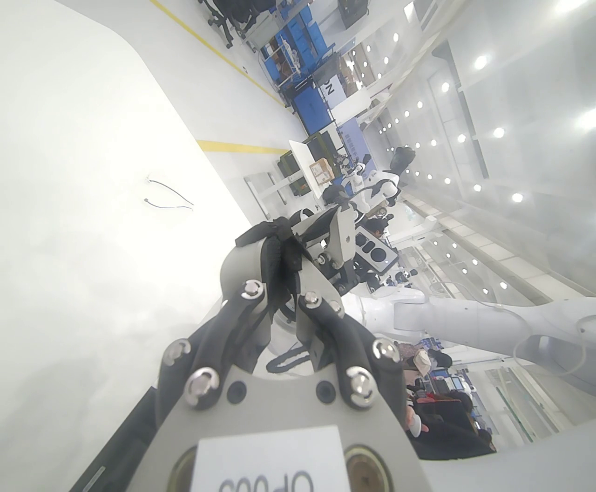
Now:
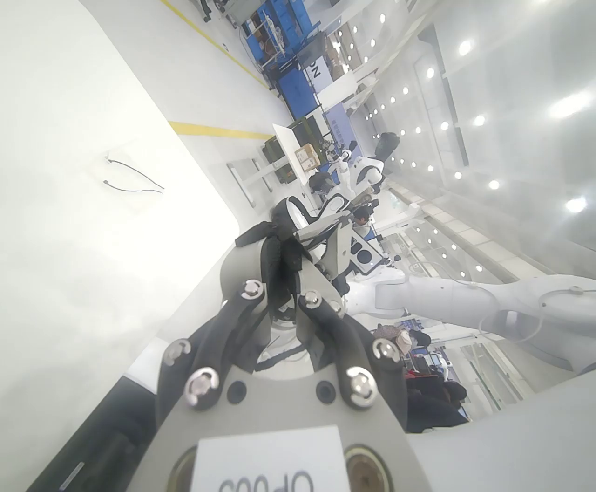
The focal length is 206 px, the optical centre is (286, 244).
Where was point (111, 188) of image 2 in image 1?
[150, 205]
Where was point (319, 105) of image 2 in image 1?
[333, 120]
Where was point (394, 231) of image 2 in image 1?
[409, 244]
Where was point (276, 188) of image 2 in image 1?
[290, 201]
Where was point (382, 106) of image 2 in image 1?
[396, 120]
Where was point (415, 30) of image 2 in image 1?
[429, 47]
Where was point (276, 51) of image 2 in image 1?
[292, 71]
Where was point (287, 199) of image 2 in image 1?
[301, 211]
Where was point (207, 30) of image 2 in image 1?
[229, 56]
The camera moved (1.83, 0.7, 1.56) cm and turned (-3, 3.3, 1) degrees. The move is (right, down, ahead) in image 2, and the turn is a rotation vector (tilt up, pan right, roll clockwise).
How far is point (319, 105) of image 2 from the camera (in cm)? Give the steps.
Same point in image 1: (333, 120)
Lens distortion: small
Corrected for the turn = (333, 120) rotated by (3, -3.3, -1) degrees = (320, 106)
Disparity in x = 320 − 319 = 1 px, too small to triangulate
Depth by eye ≈ 518.5 cm
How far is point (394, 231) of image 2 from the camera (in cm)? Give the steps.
Same point in image 1: (409, 244)
Lens distortion: small
Corrected for the turn = (409, 244) rotated by (3, -3.3, -1) degrees = (393, 231)
Disparity in x = 393 − 394 = -1 px, too small to triangulate
Depth by eye ≈ 622.3 cm
